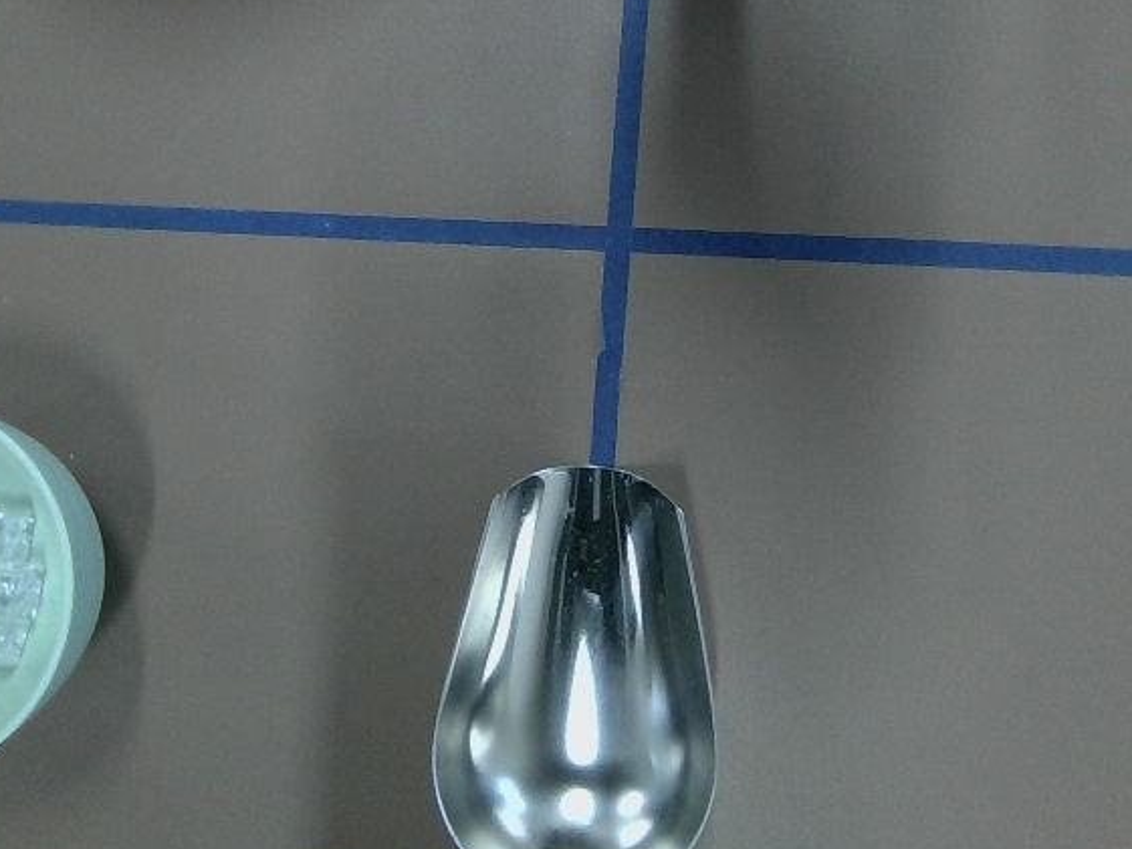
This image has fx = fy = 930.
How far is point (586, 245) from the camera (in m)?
0.366
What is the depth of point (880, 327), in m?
0.352
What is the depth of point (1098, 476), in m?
0.341
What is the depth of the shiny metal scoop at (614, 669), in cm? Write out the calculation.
Actual size ≈ 9.4 cm
Endpoints: (448, 669), (707, 669)
Apparent size = 707 - 448 = 259 px
Depth = focal length · actual size / apparent size = 930 · 9.4 / 259 = 33.8 cm
